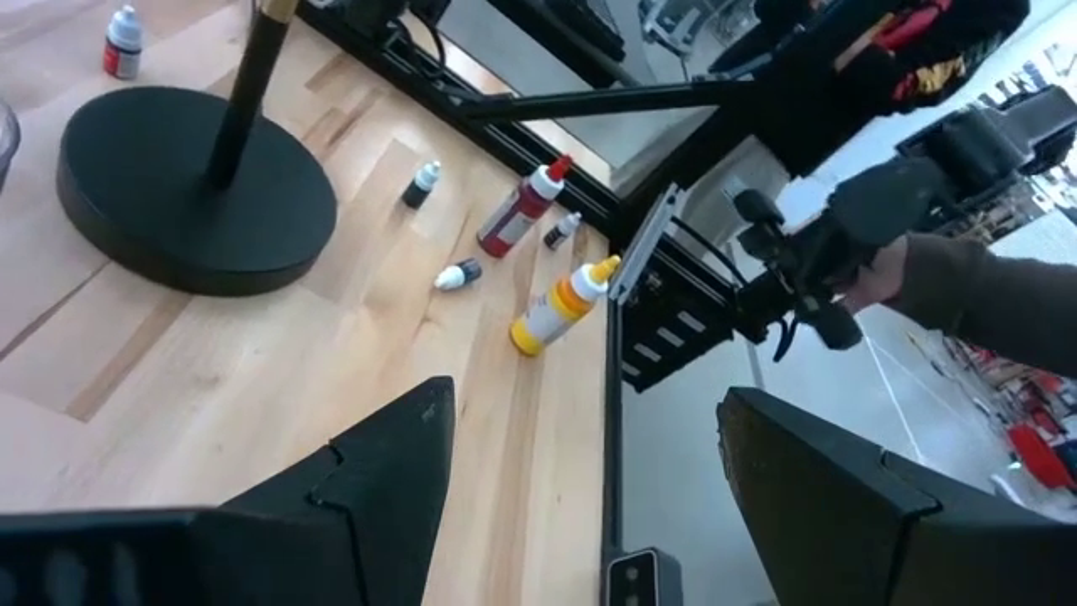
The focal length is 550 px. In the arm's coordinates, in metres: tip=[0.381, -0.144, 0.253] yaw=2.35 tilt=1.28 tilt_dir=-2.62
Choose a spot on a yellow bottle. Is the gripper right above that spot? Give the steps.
Yellow bottle: pixel (562, 305)
Going straight down, the gripper lands: below the image
Error right in the image ≈ 0.132 m
Error up in the image ≈ 0.253 m
Image right, in the arm's axes = (cos(yaw), sin(yaw)) = (cos(2.35), sin(2.35)) = (-0.703, 0.711)
Image up, in the arm's axes = (-sin(yaw), cos(yaw)) = (-0.711, -0.703)
Move = error right × image right + error up × image up = 0.132 × (-0.703, 0.711) + 0.253 × (-0.711, -0.703) = (-0.273, -0.084) m
New position = tip + move = (0.381, -0.144) + (-0.273, -0.084) = (0.108, -0.228) m
Length of the move = √((-0.273)² + (-0.084)²) = 0.286 m
Lined up (within 0.02 m)? 0.286 ≥ 0.02, so no
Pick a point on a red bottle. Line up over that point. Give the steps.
Red bottle: pixel (529, 201)
Going straight down, the gripper lands: below the image
Error right in the image ≈ 0.086 m
Error up in the image ≈ 0.346 m
Image right, in the arm's axes = (cos(yaw), sin(yaw)) = (cos(2.35), sin(2.35)) = (-0.703, 0.711)
Image up, in the arm's axes = (-sin(yaw), cos(yaw)) = (-0.711, -0.703)
Move = error right × image right + error up × image up = 0.086 × (-0.703, 0.711) + 0.346 × (-0.711, -0.703) = (-0.306, -0.182) m
New position = tip + move = (0.381, -0.144) + (-0.306, -0.182) = (0.075, -0.326) m
Length of the move = √((-0.306)² + (-0.182)²) = 0.356 m
Lined up to begin with (within 0.02 m)? 0.356 ≥ 0.02, so no
